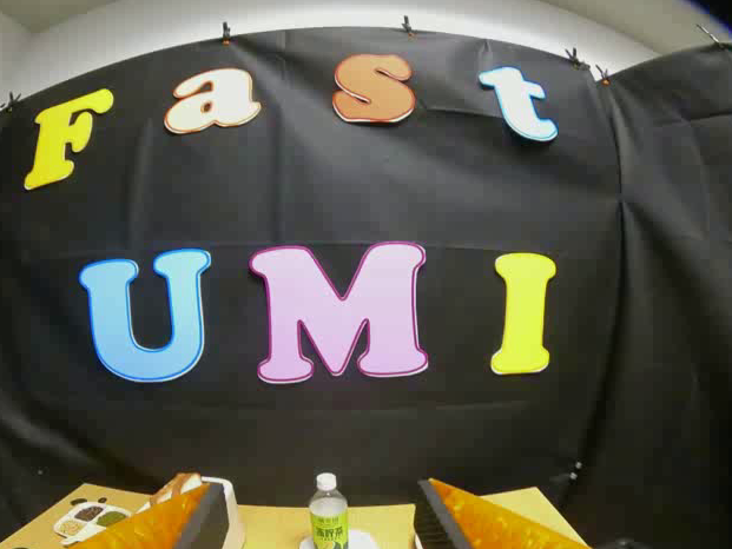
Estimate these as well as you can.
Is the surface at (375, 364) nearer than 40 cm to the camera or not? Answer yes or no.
No.
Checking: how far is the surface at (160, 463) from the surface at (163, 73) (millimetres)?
It's about 1102 mm.
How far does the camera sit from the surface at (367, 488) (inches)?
29.1 in.
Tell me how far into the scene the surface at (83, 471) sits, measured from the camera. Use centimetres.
Close to 66.9 cm.
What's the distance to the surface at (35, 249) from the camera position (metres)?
That's 0.690 m.
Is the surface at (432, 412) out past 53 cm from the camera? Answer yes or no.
Yes.
